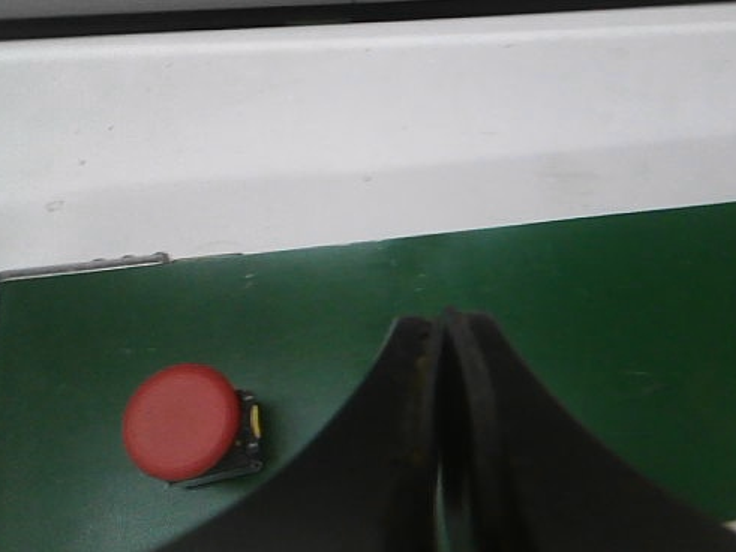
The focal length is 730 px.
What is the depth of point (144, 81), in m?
0.461
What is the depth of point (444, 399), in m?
0.112
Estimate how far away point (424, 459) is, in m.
0.076
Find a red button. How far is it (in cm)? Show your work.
Pixel: (183, 414)
Edges: (143, 382), (219, 459)
Span in the image = √((219 − 143)² + (459 − 382)²) = 108 px
Real span ≈ 3.9 cm
Depth = focal length × real span ÷ span in the image = 730 × 3.9 ÷ 108 = 26.4 cm
